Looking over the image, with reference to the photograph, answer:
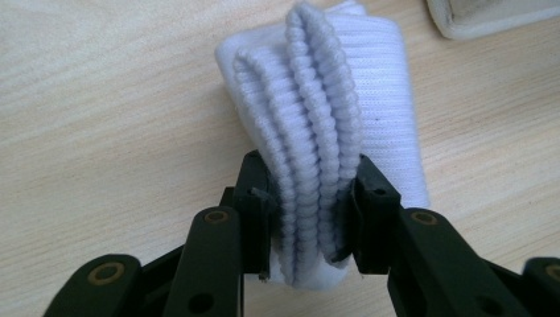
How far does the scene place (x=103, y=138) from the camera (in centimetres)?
11.1

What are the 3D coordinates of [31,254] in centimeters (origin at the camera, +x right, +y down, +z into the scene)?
(-9.5, 3.7, 10.9)

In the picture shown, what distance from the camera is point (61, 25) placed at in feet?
0.347

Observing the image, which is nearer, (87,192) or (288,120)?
(288,120)

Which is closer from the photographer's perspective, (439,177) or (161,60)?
(161,60)

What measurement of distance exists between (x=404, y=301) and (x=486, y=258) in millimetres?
105

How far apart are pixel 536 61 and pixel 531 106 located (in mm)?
22

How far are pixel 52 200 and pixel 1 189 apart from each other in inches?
0.66

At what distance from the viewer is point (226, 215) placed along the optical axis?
72 millimetres

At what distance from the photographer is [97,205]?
0.366 ft

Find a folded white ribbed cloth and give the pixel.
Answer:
[330, 119]

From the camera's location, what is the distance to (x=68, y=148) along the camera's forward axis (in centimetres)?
10.9

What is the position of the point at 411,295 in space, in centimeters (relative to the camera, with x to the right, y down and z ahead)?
(3.1, 3.3, 6.8)

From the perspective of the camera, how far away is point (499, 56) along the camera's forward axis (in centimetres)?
13.7

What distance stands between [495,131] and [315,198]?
0.112 m

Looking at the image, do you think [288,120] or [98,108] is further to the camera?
[98,108]

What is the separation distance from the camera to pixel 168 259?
68mm

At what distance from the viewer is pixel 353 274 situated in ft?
0.430
